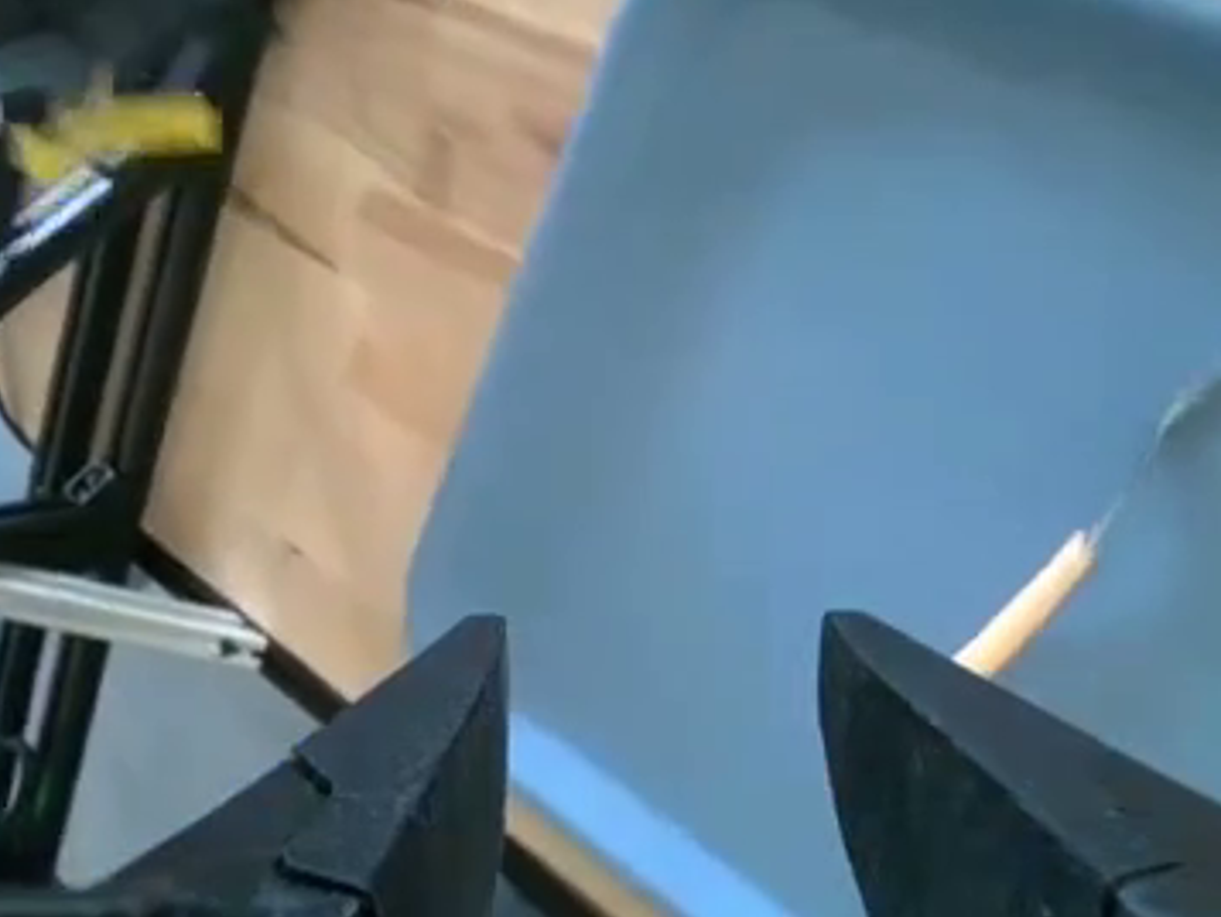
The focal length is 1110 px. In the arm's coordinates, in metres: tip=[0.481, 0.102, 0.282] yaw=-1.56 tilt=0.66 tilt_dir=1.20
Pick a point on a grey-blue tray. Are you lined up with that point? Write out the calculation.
Grey-blue tray: pixel (973, 162)
Where the gripper would land if lowered straight down: (1150, 429)
Gap right in the image ≈ -0.056 m
Gap up in the image ≈ 0.084 m
Image right, in the arm's axes = (cos(yaw), sin(yaw)) = (cos(-1.56), sin(-1.56)) = (0.011, -1.000)
Image up, in the arm's axes = (-sin(yaw), cos(yaw)) = (1.000, 0.011)
Move = gap right * image right + gap up * image up = -0.056 * (0.011, -1.000) + 0.084 * (1.000, 0.011) = (0.083, 0.057) m
New position = tip + move = (0.481, 0.102) + (0.083, 0.057) = (0.564, 0.159) m
Distance to move = sqrt(0.083^2 + 0.057^2) = 0.101 m
Lined up (within 0.02 m)? 0.101 >= 0.02, so no
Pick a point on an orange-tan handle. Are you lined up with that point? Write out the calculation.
Orange-tan handle: pixel (1024, 614)
Where the gripper would land if lowered straight down: (1150, 429)
Gap right in the image ≈ -0.032 m
Gap up in the image ≈ -0.062 m
Image right, in the arm's axes = (cos(yaw), sin(yaw)) = (cos(-1.56), sin(-1.56)) = (0.011, -1.000)
Image up, in the arm's axes = (-sin(yaw), cos(yaw)) = (1.000, 0.011)
Move = gap right * image right + gap up * image up = -0.032 * (0.011, -1.000) + (-0.062) * (1.000, 0.011) = (-0.062, 0.031) m
New position = tip + move = (0.481, 0.102) + (-0.062, 0.031) = (0.419, 0.133) m
Distance to move = sqrt((-0.062)^2 + 0.031^2) = 0.069 m
Lined up (within 0.02 m)? 0.069 >= 0.02, so no
